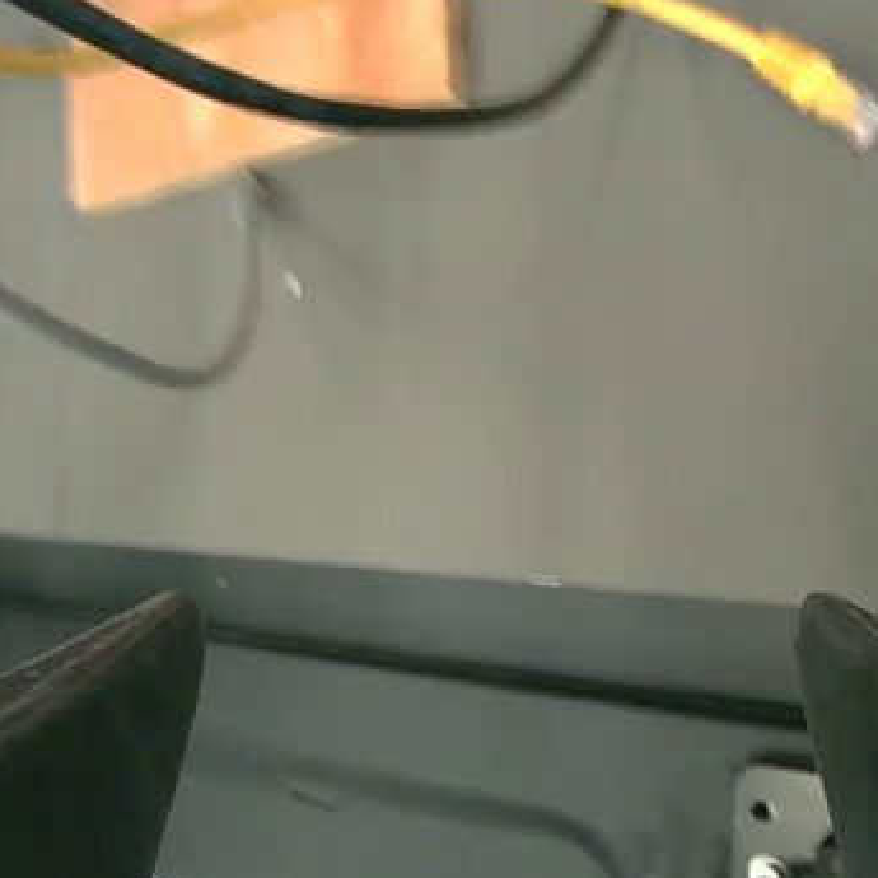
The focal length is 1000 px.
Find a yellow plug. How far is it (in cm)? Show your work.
Pixel: (795, 69)
Edges: (761, 39), (876, 135)
Size in pixels = sqrt((876 - 761)^2 + (135 - 39)^2) = 150 px
Real size ≈ 4.5 cm
Distance = focal length * real size / size in pixels = 1000 * 4.5 / 150 = 30.0 cm
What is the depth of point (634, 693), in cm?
35.9
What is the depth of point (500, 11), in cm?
37.8
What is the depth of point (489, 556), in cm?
38.3
